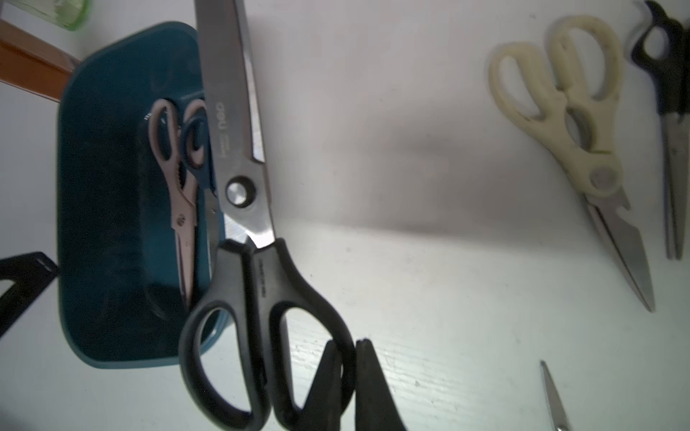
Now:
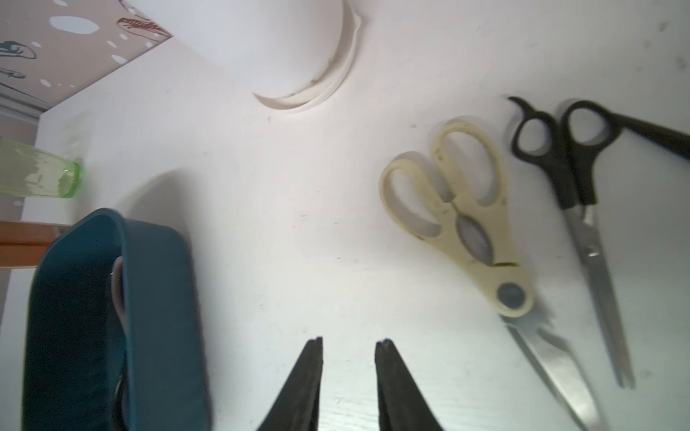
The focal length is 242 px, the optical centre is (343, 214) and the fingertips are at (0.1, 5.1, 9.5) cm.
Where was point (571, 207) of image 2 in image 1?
[671, 112]
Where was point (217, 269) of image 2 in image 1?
[285, 133]
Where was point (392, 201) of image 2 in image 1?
[500, 85]
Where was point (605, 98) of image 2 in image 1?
out of view
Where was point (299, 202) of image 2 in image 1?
[390, 78]
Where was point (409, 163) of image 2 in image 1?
[527, 49]
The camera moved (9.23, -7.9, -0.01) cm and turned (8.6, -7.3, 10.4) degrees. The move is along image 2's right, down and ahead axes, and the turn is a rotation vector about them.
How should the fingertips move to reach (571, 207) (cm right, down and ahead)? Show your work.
In image 1: (671, 112)
Lens distortion: small
Corrected for the turn = (671, 112) rotated by (-8.6, 7.3, -10.4) degrees = (719, 71)
Parallax in x = 719 - 571 = 148 px
Pixels from centre = 719 - 343 = 376 px
Depth = (focal length · move right - pixels from centre · move ahead) / parallax = (242 · 9.23 - 376 · (-0.01)) / 148 = (2233.66 - (-3.76)) / 148 = 2237.42 / 148 = 15.1 cm
Right of the camera = (x - centre x) · depth / focal length = (571 - 343) · 15.1 / 242 = 14.2 cm
Down from the camera = (y - centre y) · depth / focal length = (207 - 214) · 15.1 / 242 = -0.4 cm
Offset = (right, down, depth) - fingertips = (14.2, -0.4, 15.1) - (0.1, 5.1, 9.5) = (14.1, -5.5, 5.6) cm
Between the fingers? no
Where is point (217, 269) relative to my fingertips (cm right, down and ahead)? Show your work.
In image 1: (285, 133)
Lens distortion: small
Corrected for the turn = (285, 133) rotated by (-8.6, 7.3, -10.4) degrees = (309, 181)
Parallax in x = 309 - 217 = 92 px
Pixels from centre = 309 - 343 = -34 px
Depth = (focal length · move right - pixels from centre · move ahead) / parallax = (242 · 9.23 - (-34) · (-0.01)) / 92 = (2233.66 - 0.34) / 92 = 2233.32 / 92 = 24.3 cm
Right of the camera ≈ -12.7 cm
Down from the camera ≈ 5.2 cm
Offset = (right, down, depth) - fingertips = (-12.7, 5.2, 24.3) - (0.1, 5.1, 9.5) = (-12.8, 0.1, 14.8) cm
Between the fingers? no
